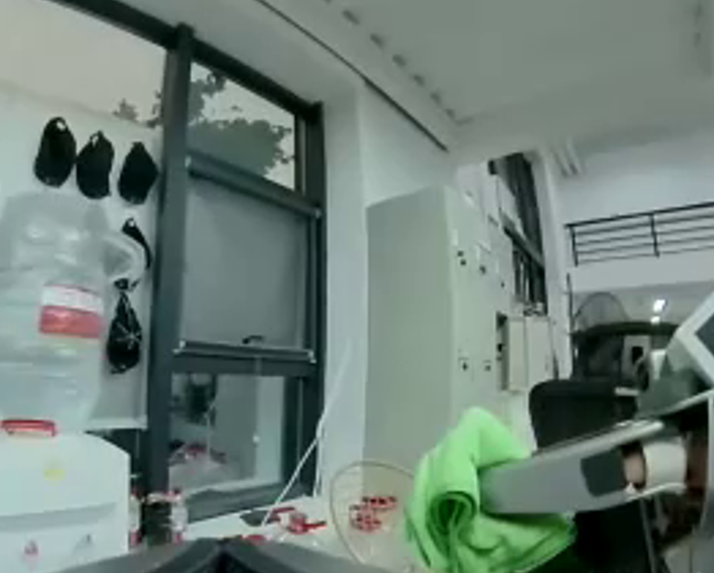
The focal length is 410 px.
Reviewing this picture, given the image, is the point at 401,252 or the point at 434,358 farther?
the point at 401,252

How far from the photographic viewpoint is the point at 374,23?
2263 millimetres

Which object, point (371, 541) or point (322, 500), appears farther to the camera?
point (322, 500)

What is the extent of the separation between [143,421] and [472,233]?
5.560 ft

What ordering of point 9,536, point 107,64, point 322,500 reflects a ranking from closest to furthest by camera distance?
point 9,536, point 107,64, point 322,500

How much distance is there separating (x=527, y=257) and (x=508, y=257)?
4.245 m

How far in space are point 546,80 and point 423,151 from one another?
97.4cm

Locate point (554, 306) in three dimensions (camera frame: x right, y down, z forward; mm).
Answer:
(3350, 290, 7121)

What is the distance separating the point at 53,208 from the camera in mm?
641

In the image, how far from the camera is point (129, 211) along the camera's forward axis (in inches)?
55.01

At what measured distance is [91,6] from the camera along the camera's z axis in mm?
1362

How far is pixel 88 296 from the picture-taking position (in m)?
0.676

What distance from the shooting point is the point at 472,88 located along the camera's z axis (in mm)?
2898

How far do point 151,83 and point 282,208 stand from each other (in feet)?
2.820

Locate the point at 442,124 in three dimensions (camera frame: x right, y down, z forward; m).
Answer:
(0.670, -1.200, 3.139)

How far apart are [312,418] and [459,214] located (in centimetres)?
120.6

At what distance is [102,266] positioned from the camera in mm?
725

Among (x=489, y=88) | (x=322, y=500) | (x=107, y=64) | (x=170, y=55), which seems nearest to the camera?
(x=107, y=64)

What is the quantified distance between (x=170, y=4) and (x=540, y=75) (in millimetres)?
2307

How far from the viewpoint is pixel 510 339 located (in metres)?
2.402

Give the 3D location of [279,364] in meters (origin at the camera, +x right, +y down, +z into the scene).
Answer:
(-0.349, 0.360, 1.866)

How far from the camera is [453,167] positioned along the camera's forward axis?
337.8cm
